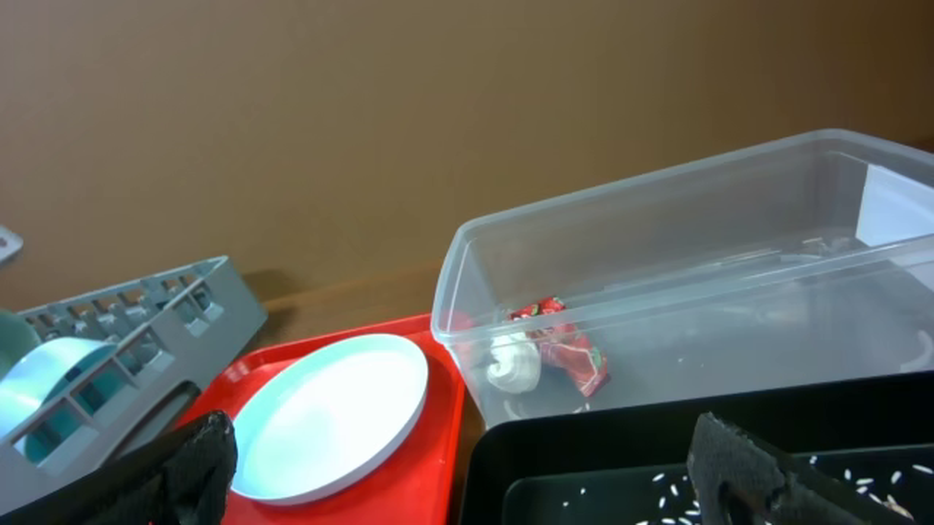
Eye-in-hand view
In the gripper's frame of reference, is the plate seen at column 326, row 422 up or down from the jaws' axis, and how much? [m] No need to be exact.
down by 0.23m
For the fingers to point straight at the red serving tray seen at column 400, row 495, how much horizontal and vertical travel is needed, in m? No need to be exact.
left by 0.04m / down by 0.20m
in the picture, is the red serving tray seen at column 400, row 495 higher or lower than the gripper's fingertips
lower
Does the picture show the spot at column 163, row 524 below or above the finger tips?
below
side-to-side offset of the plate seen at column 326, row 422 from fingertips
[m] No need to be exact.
left by 0.12m
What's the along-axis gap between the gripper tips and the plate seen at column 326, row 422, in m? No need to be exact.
0.24m
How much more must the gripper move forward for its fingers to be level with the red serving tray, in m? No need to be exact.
0.15m
